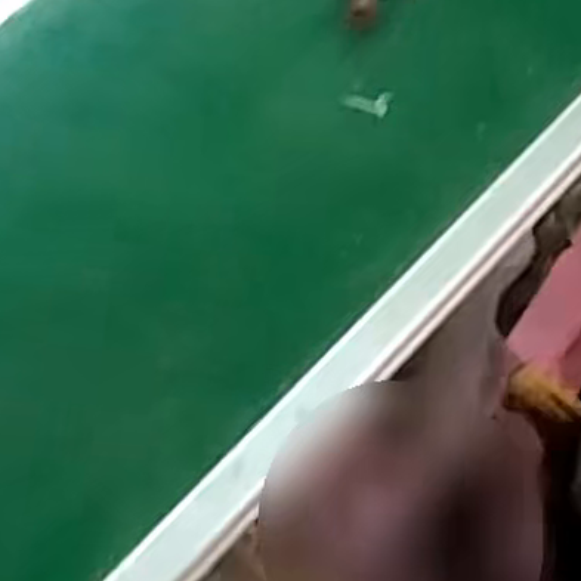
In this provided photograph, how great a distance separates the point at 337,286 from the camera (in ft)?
0.718

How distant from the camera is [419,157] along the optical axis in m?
0.231

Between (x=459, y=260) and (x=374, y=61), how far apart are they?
0.181ft

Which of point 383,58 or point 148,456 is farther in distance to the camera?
point 383,58

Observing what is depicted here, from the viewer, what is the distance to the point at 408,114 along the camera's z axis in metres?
0.235

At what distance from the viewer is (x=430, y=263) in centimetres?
21.6

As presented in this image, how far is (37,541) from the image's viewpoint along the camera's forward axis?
199mm

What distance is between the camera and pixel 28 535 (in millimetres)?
199

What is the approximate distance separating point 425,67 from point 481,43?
0.051ft

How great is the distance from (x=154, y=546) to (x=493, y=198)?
0.326 feet

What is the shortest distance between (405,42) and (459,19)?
0.050 ft

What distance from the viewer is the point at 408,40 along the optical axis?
0.243 m

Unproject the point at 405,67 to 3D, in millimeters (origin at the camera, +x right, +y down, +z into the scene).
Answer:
(28, -53, 240)

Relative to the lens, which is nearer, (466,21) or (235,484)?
(235,484)

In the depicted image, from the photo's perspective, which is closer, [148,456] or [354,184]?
[148,456]

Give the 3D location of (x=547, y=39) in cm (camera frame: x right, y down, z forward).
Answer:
(6.2, -6.1, 24.3)

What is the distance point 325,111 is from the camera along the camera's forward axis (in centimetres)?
23.4

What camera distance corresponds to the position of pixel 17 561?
7.79 inches

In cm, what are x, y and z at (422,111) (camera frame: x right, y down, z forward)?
(3.1, -4.2, 23.5)

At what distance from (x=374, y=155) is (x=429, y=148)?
0.013 metres

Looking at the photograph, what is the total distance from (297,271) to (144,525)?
0.060 metres
